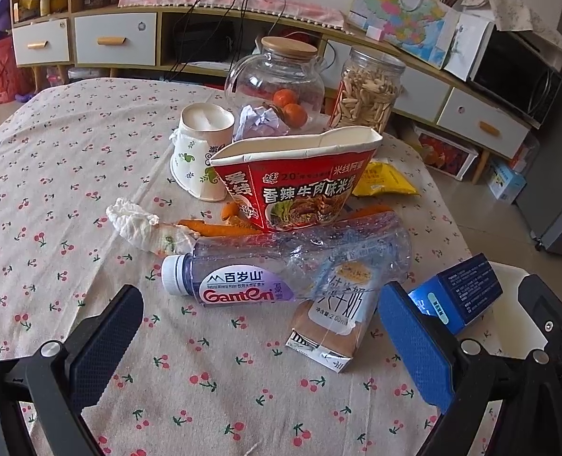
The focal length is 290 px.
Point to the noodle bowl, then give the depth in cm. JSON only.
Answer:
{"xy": [300, 182], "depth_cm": 21.6}

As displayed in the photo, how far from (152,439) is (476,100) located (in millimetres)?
1221

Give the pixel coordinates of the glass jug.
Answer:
(276, 83)

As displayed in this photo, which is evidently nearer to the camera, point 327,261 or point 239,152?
point 327,261

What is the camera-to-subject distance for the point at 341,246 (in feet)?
0.62

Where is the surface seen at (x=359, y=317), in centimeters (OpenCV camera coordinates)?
(5.8, 6.6, 20.1)

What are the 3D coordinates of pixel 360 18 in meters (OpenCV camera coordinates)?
(0.314, -0.773, 0.853)

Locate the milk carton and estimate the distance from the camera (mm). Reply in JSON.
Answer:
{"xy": [338, 319], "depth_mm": 199}

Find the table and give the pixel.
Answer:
(7,225)

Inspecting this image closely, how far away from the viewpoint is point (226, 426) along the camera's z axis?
0.16 metres

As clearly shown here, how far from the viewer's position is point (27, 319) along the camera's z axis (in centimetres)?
15.9

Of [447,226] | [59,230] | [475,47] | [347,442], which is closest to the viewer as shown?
[347,442]

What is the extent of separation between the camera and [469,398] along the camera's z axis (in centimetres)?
5.0

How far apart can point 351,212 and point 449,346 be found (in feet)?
0.78

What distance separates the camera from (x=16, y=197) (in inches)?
8.98

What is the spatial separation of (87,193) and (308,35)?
32.69 inches

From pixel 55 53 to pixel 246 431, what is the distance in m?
1.32

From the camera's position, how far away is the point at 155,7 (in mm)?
679

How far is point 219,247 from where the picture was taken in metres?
0.20

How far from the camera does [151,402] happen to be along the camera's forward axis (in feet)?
0.52

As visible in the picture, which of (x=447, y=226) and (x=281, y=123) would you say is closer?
(x=281, y=123)

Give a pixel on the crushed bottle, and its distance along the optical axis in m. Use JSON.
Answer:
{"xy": [267, 272], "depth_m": 0.182}
